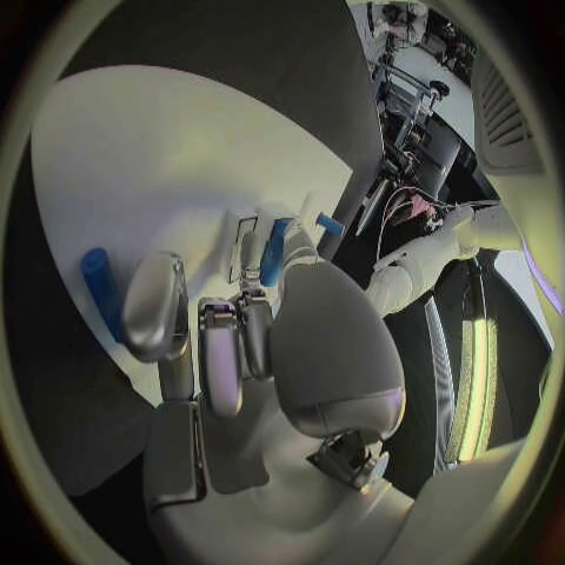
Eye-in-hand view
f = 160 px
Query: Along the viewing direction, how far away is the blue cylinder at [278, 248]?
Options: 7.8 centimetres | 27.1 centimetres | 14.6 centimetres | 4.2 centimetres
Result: 14.6 centimetres
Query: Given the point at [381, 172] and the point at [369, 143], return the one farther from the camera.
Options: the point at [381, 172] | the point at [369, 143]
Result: the point at [381, 172]
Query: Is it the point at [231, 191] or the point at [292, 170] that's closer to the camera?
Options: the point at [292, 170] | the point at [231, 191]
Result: the point at [231, 191]
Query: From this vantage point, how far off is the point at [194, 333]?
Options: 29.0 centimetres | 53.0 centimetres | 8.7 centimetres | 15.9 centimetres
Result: 15.9 centimetres
